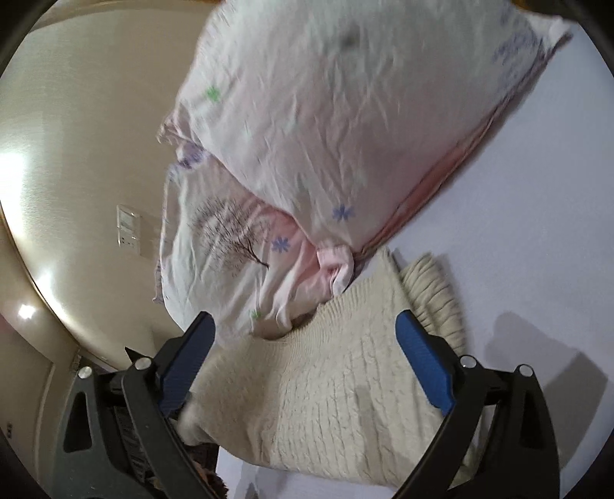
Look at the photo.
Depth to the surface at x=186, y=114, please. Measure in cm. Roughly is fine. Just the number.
27

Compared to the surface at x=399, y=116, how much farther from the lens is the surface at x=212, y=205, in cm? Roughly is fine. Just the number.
17

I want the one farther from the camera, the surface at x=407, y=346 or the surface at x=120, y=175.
surface at x=120, y=175

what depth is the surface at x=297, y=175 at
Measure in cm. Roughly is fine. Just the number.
23

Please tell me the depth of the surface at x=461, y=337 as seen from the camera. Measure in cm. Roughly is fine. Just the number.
13

